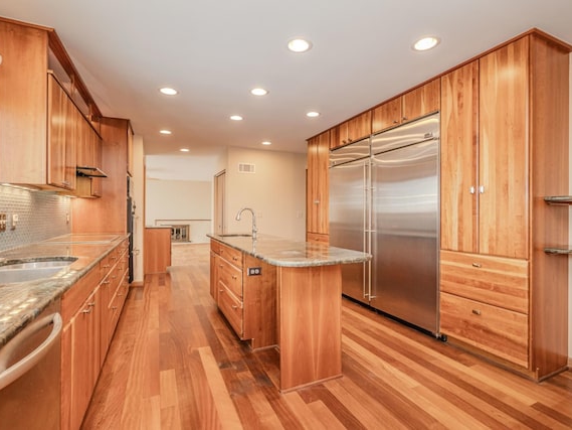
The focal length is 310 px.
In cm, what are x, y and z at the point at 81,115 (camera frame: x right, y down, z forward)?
(-202, -99, 313)

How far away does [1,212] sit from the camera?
2.29 meters

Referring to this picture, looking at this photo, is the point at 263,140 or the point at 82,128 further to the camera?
the point at 263,140

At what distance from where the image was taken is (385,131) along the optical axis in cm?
353

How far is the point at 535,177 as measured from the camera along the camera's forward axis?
217 centimetres

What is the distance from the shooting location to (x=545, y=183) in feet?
7.32

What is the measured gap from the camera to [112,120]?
4.34 meters

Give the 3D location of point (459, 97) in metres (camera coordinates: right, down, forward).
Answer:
(1.53, -1.03, 2.66)

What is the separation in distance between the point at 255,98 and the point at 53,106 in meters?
1.87

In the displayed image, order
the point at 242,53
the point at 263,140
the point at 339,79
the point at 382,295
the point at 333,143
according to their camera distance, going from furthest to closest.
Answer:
the point at 263,140
the point at 333,143
the point at 382,295
the point at 339,79
the point at 242,53

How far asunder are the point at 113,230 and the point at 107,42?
105 inches

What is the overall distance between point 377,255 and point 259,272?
5.27ft

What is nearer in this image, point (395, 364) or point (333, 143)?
point (395, 364)

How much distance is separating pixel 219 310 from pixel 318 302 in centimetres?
202

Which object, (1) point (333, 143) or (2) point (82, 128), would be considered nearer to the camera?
(2) point (82, 128)

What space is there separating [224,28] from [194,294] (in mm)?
3540

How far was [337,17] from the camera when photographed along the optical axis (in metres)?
2.04

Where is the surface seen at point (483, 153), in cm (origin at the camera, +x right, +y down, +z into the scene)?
(161, -50, 247)

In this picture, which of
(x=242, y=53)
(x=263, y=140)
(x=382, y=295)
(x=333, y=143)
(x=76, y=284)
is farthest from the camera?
(x=263, y=140)

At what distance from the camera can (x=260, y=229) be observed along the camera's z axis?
6199 millimetres

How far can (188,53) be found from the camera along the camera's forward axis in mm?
2527

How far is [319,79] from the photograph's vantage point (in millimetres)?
2979

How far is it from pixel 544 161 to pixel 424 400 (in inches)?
74.7
